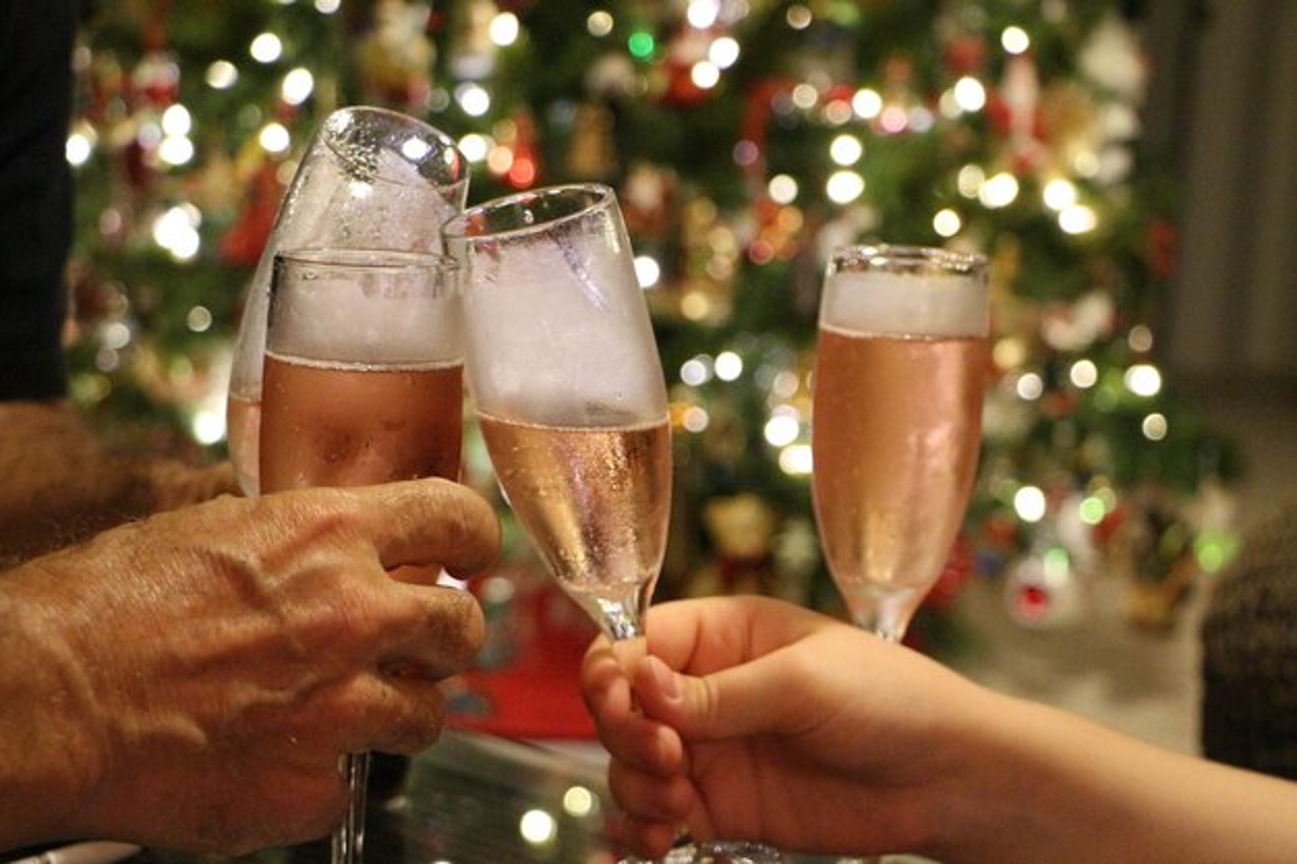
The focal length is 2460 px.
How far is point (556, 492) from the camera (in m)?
0.71
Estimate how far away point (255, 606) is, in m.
0.66
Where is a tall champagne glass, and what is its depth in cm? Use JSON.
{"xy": [898, 419], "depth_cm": 78.7}
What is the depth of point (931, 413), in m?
0.79
